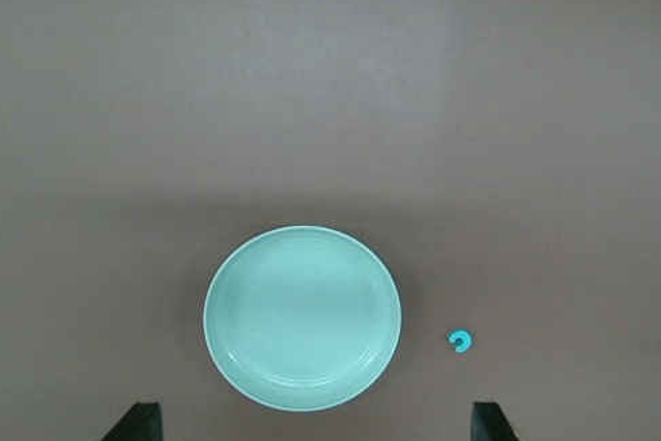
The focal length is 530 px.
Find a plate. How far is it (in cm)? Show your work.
Pixel: (303, 307)
Endpoints: (203, 318), (400, 318)
Apparent size = 400 - 203 = 197 px
True size ≈ 19.8 cm
Depth = focal length · true size / apparent size = 530 · 19.8 / 197 = 53.3 cm
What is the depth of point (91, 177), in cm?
51.1
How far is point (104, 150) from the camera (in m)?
0.508
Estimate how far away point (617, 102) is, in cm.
53.8
